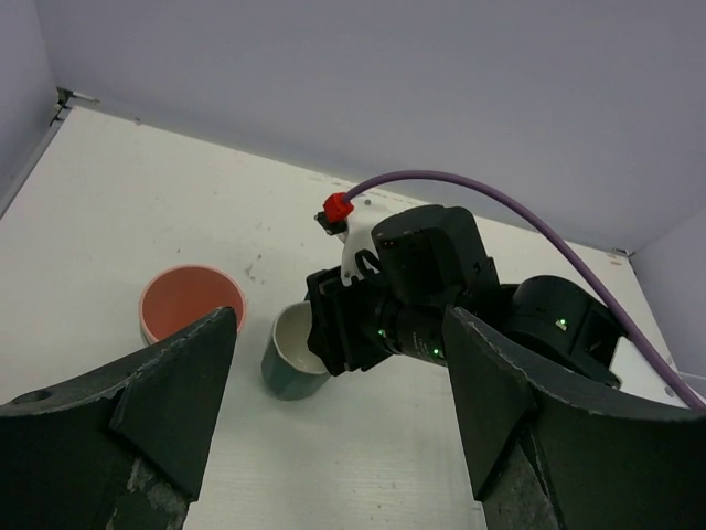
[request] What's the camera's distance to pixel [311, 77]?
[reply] 25.3 inches
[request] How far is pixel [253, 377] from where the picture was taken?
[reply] 20.3 inches
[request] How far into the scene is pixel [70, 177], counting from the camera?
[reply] 22.6 inches
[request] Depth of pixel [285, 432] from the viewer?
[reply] 19.4 inches
